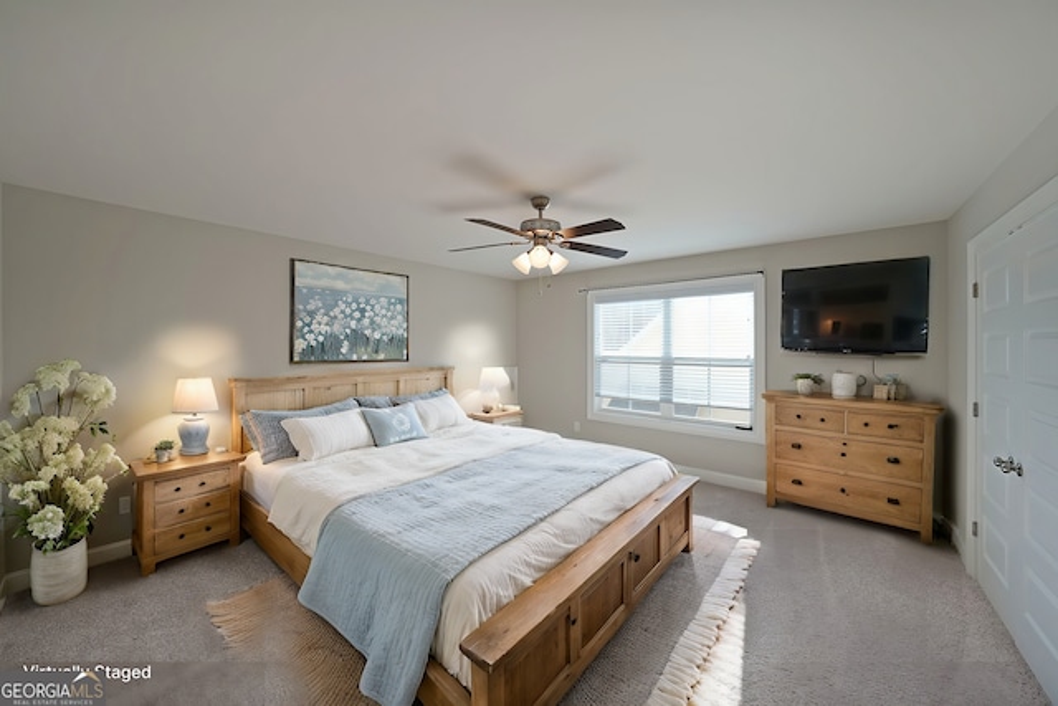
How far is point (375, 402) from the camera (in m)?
3.89
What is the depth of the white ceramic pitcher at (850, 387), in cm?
352.4
